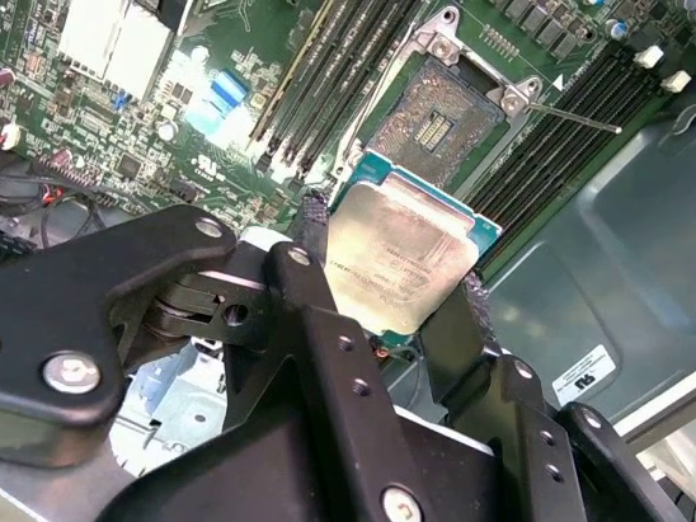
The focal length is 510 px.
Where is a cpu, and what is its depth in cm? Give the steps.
Pixel: (405, 247)
Endpoints: (330, 213), (451, 289)
Size in the image = sqrt((451 - 330)**2 + (289 - 213)**2) = 143 px
Physical size ~ 4.2 cm
Distance = focal length * physical size / size in the image = 510 * 4.2 / 143 = 15.0 cm
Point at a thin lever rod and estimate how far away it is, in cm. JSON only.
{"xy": [578, 120], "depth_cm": 25.6}
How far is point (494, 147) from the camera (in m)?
0.273
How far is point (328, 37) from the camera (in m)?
0.244
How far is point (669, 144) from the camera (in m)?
0.250
